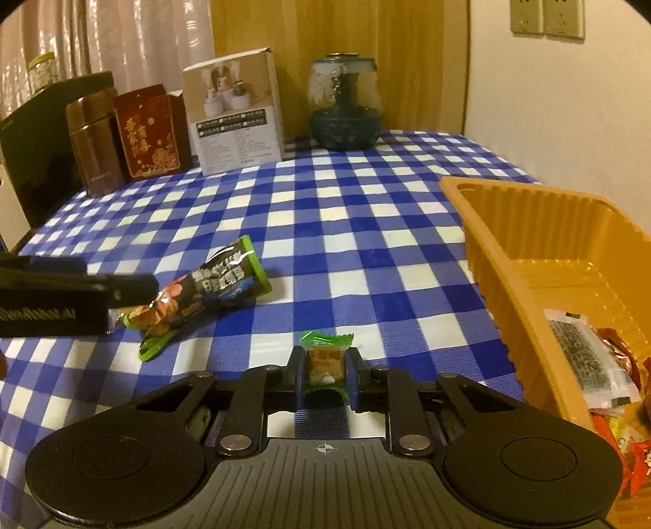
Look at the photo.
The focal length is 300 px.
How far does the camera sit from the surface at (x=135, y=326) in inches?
7.4

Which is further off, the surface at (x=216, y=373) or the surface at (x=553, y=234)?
surface at (x=553, y=234)

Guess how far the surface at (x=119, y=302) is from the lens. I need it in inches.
5.3

